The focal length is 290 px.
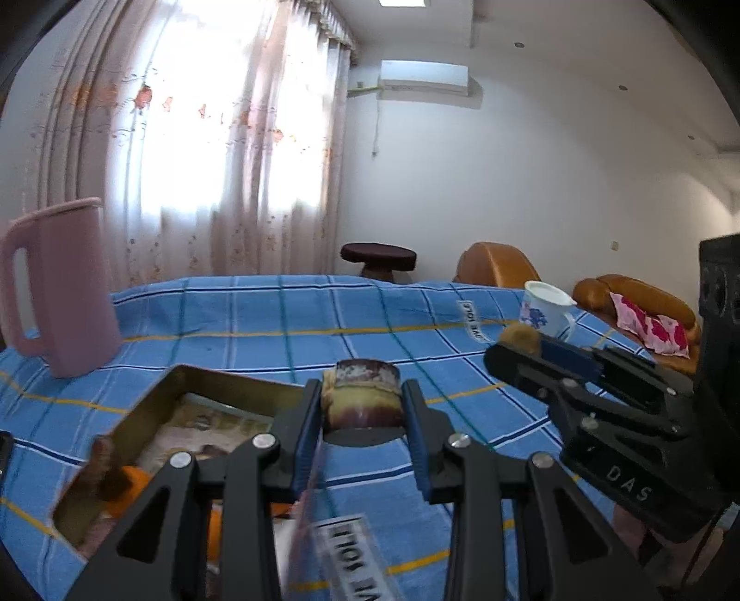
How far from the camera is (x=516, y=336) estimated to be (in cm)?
13.0

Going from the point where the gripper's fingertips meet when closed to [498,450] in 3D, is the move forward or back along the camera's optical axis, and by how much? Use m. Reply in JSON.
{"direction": "forward", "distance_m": 0.089}

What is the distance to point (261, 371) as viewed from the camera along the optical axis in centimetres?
30.6

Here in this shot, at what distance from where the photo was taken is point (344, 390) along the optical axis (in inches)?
3.99

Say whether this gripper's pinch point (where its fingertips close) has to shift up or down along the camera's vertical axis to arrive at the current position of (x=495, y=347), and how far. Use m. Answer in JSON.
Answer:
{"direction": "up", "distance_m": 0.019}

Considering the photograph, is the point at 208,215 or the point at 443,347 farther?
the point at 208,215

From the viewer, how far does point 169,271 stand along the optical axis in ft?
3.27

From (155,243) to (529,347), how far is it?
120.4 cm

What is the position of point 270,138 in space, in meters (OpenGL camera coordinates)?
(-0.522, 1.012, -1.323)

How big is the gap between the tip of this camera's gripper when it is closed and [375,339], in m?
0.27

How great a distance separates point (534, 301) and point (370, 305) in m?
0.28

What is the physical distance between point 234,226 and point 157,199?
0.46 meters

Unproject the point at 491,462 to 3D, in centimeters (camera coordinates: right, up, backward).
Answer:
(3.7, -4.2, -6.6)

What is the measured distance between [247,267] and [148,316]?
1184mm

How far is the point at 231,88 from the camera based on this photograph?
3.001 ft

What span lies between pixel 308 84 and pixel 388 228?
147.3 centimetres

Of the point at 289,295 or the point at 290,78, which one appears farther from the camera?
the point at 290,78

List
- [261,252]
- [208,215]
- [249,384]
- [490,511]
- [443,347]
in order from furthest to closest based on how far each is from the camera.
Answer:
[261,252]
[208,215]
[443,347]
[249,384]
[490,511]

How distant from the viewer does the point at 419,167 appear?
2262mm

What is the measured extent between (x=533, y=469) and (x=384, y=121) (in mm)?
2807

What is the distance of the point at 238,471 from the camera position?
2.48 inches

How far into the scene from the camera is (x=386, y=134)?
86.99 inches

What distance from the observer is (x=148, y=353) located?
0.963 feet

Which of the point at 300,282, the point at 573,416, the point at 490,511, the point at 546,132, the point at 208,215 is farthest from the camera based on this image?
the point at 546,132

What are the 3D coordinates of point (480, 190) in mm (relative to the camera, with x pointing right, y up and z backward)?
(1058, 1126, -2190)

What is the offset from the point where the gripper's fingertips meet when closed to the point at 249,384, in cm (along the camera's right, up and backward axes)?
(-9.5, -2.4, -9.2)

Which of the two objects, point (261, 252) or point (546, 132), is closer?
point (261, 252)
